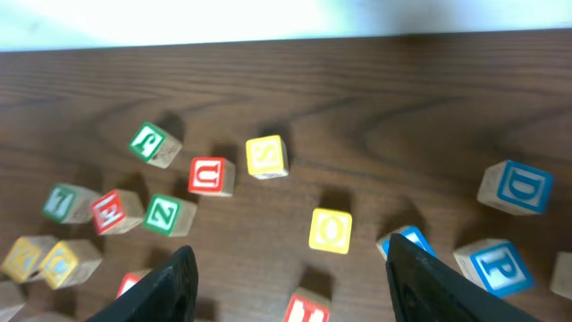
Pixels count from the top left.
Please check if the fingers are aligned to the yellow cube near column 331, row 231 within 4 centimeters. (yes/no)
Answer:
no
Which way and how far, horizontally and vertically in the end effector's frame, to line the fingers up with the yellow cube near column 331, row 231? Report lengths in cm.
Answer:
4 right, then 7 down
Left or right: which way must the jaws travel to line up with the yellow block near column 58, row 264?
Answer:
left
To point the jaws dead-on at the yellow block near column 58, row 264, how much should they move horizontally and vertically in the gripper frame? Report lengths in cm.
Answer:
20 left, then 12 down
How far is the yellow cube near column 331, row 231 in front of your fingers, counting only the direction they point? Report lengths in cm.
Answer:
11
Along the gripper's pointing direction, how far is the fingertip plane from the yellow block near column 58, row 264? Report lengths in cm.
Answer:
12
